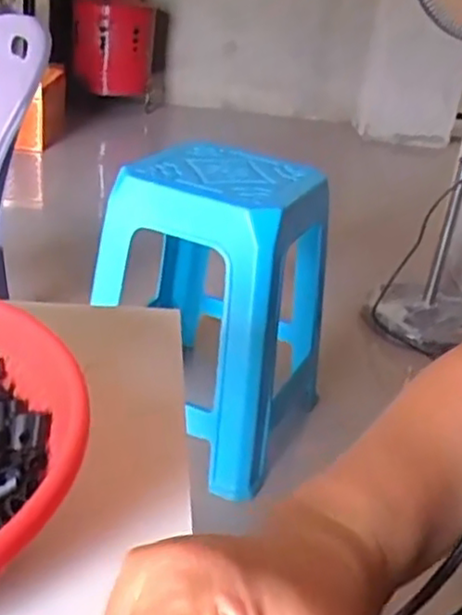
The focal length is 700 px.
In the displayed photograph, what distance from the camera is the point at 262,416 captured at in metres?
1.108

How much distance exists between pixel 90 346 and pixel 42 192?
2.397 metres

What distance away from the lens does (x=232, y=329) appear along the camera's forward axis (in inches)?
41.14

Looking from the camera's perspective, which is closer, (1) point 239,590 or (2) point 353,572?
(1) point 239,590

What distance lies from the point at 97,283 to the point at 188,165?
24.4 centimetres

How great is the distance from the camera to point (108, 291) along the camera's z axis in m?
1.129

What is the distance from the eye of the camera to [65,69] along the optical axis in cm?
275.6

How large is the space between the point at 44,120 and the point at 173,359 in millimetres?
2334

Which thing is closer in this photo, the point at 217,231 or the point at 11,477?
the point at 11,477

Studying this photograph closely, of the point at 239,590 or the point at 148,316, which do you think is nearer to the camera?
the point at 239,590

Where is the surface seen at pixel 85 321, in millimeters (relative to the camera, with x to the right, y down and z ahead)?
(-123, 12, 591)

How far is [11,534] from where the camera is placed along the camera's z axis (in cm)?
27.7

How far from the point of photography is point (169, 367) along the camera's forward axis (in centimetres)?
55.5

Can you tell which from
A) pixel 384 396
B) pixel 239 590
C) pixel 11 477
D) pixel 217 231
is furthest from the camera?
pixel 384 396

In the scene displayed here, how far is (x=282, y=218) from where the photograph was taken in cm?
98.4

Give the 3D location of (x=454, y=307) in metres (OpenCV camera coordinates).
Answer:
(0.554, -0.002, 1.730)

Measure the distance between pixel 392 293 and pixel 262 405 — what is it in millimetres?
746

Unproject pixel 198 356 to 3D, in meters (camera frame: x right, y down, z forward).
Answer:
(-0.067, 0.101, 1.462)

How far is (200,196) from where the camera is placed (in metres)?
1.015

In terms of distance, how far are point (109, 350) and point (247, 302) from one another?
1.591ft

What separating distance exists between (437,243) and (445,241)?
4.3cm

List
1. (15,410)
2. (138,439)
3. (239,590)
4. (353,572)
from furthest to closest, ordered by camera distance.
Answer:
(138,439) > (15,410) > (353,572) > (239,590)

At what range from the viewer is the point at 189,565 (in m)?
0.194
